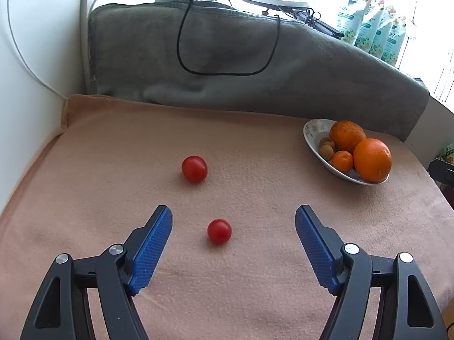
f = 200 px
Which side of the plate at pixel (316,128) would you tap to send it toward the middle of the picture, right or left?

Right

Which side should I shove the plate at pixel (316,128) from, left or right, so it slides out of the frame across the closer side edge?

Left

